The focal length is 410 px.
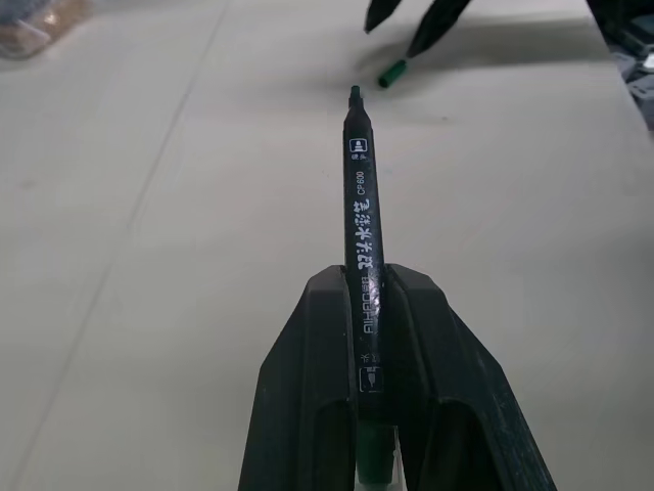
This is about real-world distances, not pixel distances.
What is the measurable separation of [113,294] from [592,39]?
1.450 feet

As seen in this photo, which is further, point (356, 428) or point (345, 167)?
point (345, 167)

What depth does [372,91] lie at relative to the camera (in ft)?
1.113

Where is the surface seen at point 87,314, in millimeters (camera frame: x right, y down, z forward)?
(-159, 45, 265)

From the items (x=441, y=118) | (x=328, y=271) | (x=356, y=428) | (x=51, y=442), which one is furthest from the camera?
(x=441, y=118)

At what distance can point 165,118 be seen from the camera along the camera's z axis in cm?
37.4

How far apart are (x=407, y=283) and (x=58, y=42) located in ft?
1.925

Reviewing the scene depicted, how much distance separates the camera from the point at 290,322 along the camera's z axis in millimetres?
75

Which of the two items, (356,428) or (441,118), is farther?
(441,118)

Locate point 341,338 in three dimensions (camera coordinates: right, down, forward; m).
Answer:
(0.002, 0.015, 0.066)

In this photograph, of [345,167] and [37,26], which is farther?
[37,26]

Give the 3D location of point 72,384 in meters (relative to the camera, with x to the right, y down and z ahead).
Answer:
(-0.153, 0.083, 0.240)

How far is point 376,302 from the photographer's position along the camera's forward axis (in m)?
0.084

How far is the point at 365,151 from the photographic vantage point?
104 mm

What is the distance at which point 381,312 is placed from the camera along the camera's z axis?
83 millimetres

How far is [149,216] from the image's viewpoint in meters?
0.306

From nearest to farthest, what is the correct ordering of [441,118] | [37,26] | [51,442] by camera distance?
1. [51,442]
2. [441,118]
3. [37,26]

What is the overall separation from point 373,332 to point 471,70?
32.6 centimetres

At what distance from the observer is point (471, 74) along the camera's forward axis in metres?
0.335

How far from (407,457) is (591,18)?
0.449 meters

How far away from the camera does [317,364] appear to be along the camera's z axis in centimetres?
6.2

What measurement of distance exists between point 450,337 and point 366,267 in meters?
0.027

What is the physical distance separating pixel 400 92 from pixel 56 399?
32.5 centimetres
